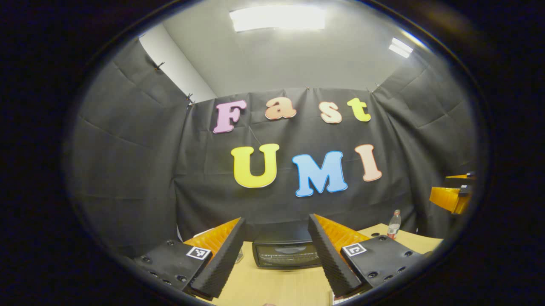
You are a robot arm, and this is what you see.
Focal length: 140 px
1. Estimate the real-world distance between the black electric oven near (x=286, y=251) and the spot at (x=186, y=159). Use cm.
About 104.1 cm, straight-line.
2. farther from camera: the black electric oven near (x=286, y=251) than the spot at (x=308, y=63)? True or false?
False
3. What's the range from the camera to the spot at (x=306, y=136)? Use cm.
Maybe 100.7 cm.
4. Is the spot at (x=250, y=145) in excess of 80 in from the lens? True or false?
False
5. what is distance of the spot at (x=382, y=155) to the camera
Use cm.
Somewhere near 85.8 cm.
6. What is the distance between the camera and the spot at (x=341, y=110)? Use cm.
About 107.5 cm.
